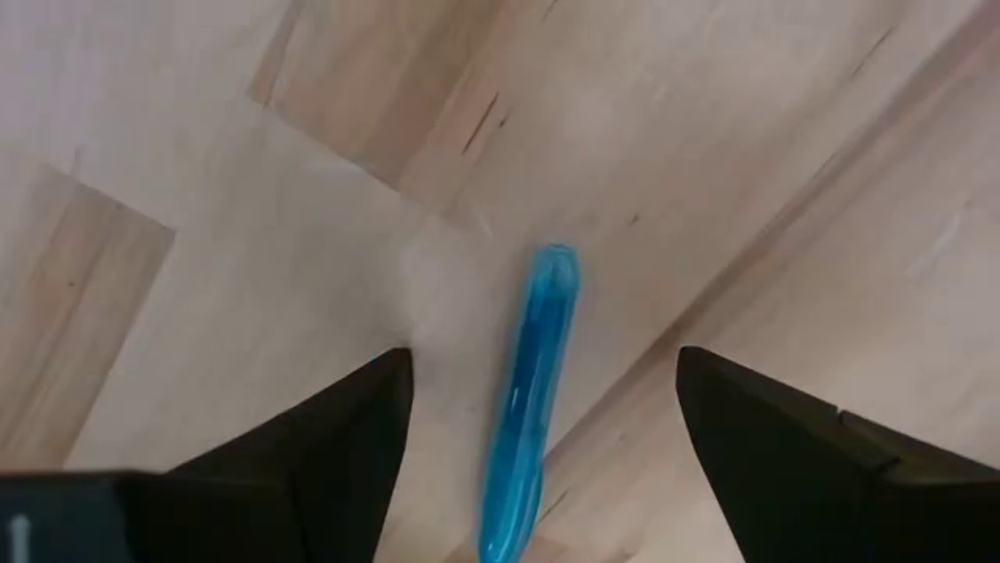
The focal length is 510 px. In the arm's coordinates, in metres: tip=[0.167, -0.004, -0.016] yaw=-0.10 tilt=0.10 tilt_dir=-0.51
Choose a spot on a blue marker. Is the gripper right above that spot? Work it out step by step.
Blue marker: at (525, 398)
Spot straight below the gripper: (550, 374)
Offset right in the picture ~ -0.006 m
Offset up in the picture ~ -0.005 m
Picture right, in the arm's axes = (cos(yaw), sin(yaw)) = (cos(-0.10), sin(-0.10)) = (0.995, -0.100)
Picture up, in the arm's axes = (-sin(yaw), cos(yaw)) = (0.100, 0.995)
Move = offset right * picture right + offset up * picture up = -0.006 * (0.995, -0.100) + (-0.005) * (0.100, 0.995) = (-0.006, -0.004) m
Goal = tip + move = (0.167, -0.004) + (-0.006, -0.004) = (0.161, -0.008) m
Distance to move = sqrt((-0.006)**2 + (-0.004)**2) = 0.007 m
Lined up (within 0.02 m)? 0.007 < 0.02, so yes
